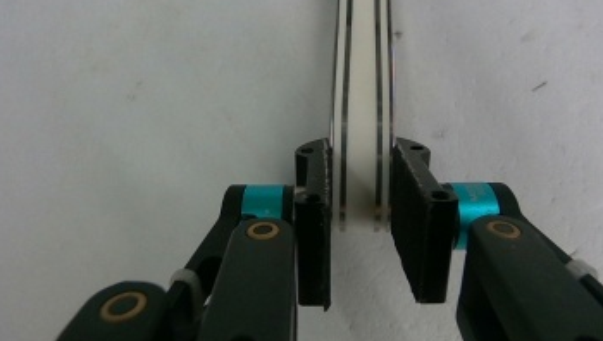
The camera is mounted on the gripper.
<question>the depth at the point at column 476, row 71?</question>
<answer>~10.7cm</answer>
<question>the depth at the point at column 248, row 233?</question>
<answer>~6.7cm</answer>
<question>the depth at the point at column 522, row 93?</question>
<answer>~10.6cm</answer>
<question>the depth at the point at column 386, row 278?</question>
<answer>~11.4cm</answer>
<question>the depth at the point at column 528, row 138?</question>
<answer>~10.7cm</answer>
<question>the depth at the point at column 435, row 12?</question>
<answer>~10.6cm</answer>
